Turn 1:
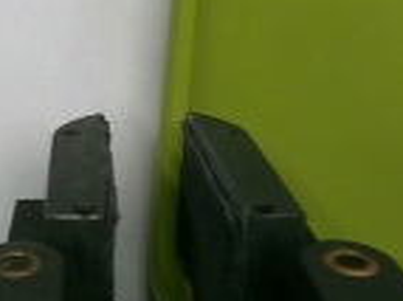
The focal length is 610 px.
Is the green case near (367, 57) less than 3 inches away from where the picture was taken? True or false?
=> False.
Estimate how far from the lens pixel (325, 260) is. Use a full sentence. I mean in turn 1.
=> As far as I can tell, pixel (325, 260) is 2.8 inches from the camera.
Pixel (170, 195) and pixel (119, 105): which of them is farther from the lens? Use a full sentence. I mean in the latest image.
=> In terms of distance to the camera, between pixel (170, 195) and pixel (119, 105) the larger belongs to pixel (119, 105).
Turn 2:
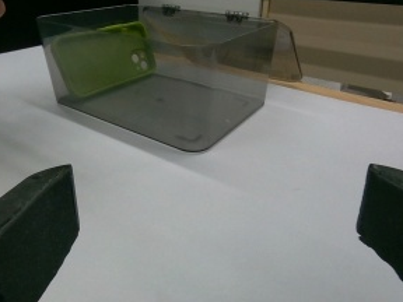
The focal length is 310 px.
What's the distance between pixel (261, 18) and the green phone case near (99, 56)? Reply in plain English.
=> Straight-line distance, pixel (261, 18) to the green phone case near (99, 56): 7.7 inches.
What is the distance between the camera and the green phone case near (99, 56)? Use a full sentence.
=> From where the picture was taken, the green phone case near (99, 56) is about 11.5 inches away.
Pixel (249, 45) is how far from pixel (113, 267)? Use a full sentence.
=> Measured point to point, pixel (113, 267) and pixel (249, 45) are 9.0 inches apart.
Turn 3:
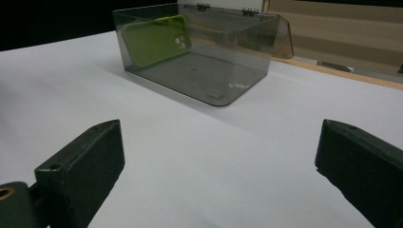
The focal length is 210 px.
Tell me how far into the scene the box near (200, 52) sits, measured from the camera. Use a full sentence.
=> Looking through the camera, the box near (200, 52) is about 9.9 inches away.
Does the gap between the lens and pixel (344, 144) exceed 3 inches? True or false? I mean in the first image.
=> True.
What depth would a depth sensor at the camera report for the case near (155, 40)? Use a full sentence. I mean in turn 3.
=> From the lens, the case near (155, 40) is about 11.4 inches away.
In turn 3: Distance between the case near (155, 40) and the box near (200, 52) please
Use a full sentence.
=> distance from the case near (155, 40) to the box near (200, 52) is roughly 3.2 inches
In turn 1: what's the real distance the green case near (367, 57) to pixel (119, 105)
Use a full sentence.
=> The direct distance between the green case near (367, 57) and pixel (119, 105) works out to 2.3 inches.
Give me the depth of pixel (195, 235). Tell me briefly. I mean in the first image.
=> The picture puts pixel (195, 235) at a depth of 3.5 inches.
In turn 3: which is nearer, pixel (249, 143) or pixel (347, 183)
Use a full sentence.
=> Of the two, pixel (249, 143) and pixel (347, 183), the one nearest the camera is pixel (347, 183).
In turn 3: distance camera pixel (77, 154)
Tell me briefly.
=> The camera sees pixel (77, 154) at a depth of 2.5 inches.
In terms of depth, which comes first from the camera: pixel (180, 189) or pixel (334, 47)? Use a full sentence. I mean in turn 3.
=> Of pixel (180, 189) and pixel (334, 47), the shallower in depth is pixel (180, 189).
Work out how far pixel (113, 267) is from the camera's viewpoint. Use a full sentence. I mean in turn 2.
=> Relative to the camera, pixel (113, 267) sits at a depth of 7.0 inches.
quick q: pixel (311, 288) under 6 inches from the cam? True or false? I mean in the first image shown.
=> True.
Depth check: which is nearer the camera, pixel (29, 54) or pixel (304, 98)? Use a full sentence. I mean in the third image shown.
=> The nearer to the camera, of pixel (29, 54) and pixel (304, 98), is pixel (304, 98).
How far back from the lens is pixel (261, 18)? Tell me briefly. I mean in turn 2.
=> The distance from the camera to pixel (261, 18) is 14.4 inches.
